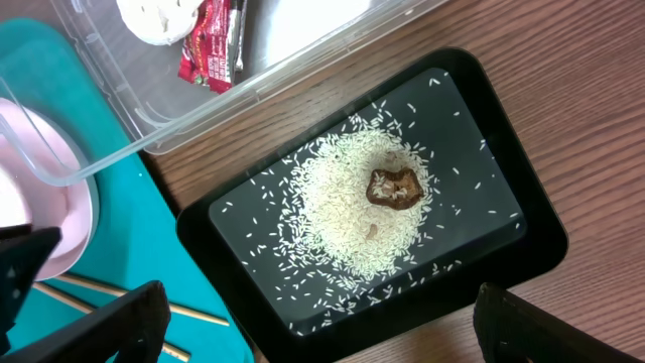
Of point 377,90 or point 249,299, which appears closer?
point 377,90

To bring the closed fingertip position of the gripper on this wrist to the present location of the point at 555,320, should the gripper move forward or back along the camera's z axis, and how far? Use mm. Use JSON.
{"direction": "back", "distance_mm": 25}

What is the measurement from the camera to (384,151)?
276 mm

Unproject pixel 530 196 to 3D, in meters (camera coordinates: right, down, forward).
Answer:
(0.168, 0.013, 0.258)

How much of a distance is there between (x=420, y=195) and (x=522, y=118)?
0.103 meters

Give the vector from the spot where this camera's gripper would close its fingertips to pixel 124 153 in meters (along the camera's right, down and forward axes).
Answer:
(-0.119, -0.051, 0.104)

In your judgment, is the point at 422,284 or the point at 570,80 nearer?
the point at 570,80

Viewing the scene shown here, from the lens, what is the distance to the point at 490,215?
0.920 ft

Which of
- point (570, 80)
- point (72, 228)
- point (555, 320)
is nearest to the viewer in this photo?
point (555, 320)

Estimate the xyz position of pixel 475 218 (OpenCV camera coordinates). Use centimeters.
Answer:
(13.5, 3.3, 28.2)

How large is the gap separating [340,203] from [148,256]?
0.682 feet

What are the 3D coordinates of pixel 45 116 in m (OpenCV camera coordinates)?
(-0.261, -0.061, 0.309)

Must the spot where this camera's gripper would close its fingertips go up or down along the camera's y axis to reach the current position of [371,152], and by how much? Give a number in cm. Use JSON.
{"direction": "up", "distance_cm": 5.8}

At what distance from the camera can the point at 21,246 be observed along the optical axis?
0.254 metres

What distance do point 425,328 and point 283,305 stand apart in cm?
14.1

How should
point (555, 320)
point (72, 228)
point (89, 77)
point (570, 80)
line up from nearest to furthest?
point (555, 320), point (570, 80), point (89, 77), point (72, 228)

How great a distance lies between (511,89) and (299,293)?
26.0 centimetres

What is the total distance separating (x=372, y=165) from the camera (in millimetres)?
279

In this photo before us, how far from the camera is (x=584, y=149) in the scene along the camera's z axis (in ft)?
0.854

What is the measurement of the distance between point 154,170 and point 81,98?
0.305 ft

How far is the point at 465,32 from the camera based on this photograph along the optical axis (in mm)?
251

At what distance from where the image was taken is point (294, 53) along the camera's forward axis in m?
0.264

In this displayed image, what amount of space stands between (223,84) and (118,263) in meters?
0.228

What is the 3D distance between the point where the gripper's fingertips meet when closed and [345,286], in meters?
0.231

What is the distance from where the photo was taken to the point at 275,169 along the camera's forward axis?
29.4 centimetres

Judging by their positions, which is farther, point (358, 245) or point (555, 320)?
point (358, 245)

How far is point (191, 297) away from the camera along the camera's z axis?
13.42 inches
